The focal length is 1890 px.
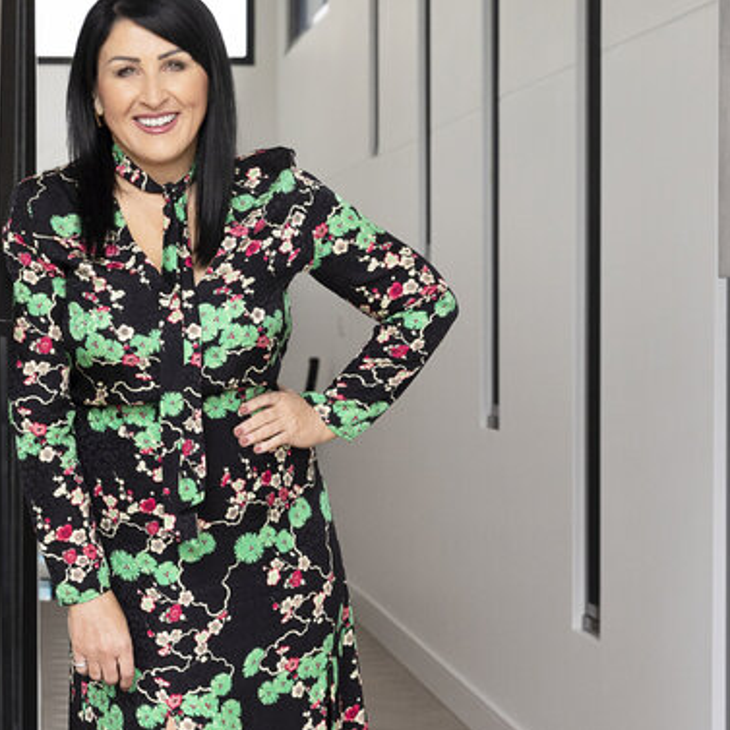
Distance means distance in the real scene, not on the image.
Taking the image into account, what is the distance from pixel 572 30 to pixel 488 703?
1.95 metres

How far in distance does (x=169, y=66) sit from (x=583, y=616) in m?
2.34

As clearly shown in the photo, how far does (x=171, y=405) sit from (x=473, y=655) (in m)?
3.31

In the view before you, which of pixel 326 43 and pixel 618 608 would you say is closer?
pixel 618 608

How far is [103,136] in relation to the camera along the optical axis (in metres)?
2.49

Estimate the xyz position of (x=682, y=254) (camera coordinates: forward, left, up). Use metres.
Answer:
(3.60, -0.60, 0.21)

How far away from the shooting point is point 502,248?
5.23 meters

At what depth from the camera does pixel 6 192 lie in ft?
9.88

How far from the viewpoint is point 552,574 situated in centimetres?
465

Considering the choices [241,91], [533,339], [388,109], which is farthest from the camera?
[241,91]

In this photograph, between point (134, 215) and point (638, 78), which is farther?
point (638, 78)

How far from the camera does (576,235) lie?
14.5ft

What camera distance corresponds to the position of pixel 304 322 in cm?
907

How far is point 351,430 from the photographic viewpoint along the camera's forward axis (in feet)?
8.41

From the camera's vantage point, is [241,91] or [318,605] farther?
[241,91]

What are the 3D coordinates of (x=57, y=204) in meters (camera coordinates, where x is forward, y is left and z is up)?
(2.45, 0.40, 0.21)

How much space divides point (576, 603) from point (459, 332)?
1489mm

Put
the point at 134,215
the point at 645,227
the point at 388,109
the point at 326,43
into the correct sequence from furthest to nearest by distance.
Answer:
1. the point at 326,43
2. the point at 388,109
3. the point at 645,227
4. the point at 134,215

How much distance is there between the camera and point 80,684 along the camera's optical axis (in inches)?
101

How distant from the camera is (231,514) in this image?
8.05 feet

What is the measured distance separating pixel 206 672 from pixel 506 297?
9.39 ft

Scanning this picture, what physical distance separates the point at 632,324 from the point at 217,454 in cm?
169

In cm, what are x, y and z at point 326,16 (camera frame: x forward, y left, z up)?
(886, 18, 161)
